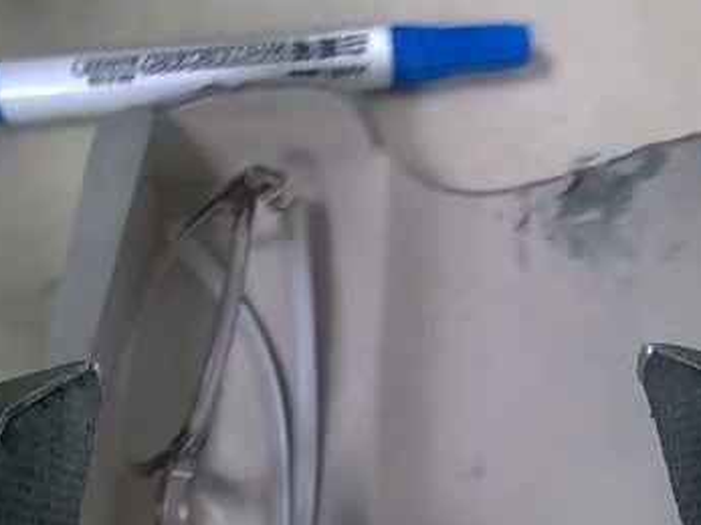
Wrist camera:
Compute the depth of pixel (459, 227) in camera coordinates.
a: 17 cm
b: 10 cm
a
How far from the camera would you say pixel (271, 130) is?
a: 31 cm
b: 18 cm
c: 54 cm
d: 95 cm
b
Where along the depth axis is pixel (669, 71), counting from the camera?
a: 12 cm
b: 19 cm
b
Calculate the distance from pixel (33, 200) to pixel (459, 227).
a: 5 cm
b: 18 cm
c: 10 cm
c
